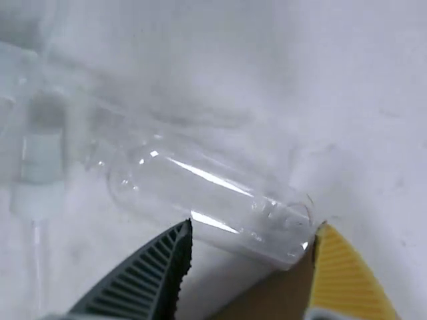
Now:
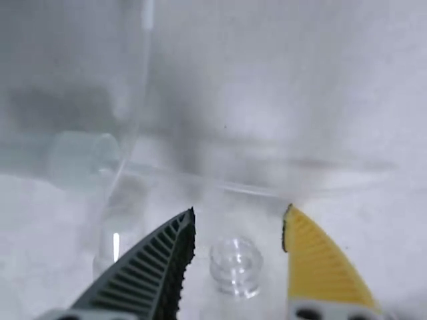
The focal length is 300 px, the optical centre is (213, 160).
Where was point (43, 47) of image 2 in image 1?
out of view
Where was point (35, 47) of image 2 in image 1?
out of view
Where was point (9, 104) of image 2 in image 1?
out of view
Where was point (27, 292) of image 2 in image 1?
out of view
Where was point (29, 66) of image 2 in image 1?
out of view
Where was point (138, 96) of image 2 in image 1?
out of view
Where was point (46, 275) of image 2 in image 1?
out of view
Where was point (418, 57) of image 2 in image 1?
out of view
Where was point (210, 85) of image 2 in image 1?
out of view
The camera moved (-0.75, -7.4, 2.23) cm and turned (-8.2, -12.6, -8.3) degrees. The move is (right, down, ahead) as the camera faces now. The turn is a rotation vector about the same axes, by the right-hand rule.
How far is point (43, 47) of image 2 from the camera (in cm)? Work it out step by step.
Same point in image 1: out of view, so can't triangulate
Depth by eye: about 9.6 cm
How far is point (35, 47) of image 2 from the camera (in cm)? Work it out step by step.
Same point in image 1: out of view, so can't triangulate
Depth by eye: about 9.6 cm
